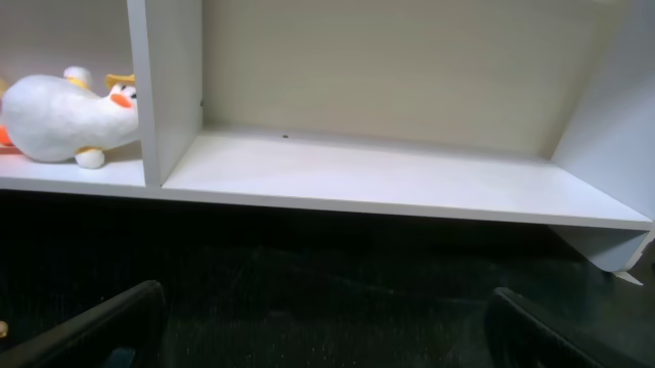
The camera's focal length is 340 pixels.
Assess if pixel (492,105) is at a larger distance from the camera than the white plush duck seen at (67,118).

Yes

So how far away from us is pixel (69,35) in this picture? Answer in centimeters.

About 39.7 centimeters from the camera.

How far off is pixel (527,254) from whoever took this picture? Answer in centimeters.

44.3 centimeters, roughly.

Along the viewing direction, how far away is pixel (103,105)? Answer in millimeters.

300 millimeters from the camera.

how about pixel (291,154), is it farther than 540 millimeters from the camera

No

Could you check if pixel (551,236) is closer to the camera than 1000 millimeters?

Yes

